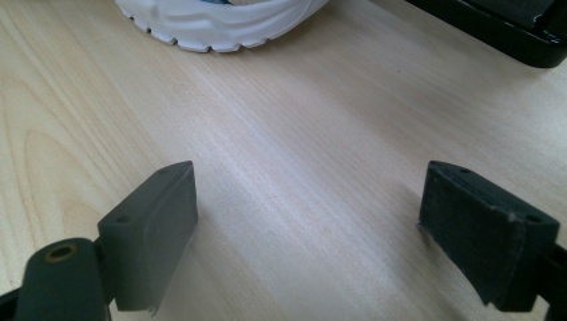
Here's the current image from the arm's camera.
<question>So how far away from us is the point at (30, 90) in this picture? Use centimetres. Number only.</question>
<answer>13</answer>
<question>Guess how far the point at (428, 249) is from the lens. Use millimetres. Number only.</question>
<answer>97</answer>
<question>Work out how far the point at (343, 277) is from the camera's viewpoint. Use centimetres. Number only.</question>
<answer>9</answer>
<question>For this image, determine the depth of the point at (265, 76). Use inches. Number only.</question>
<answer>5</answer>
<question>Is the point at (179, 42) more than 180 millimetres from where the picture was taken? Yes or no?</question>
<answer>No.</answer>
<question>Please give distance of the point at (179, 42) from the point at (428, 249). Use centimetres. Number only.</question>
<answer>14</answer>
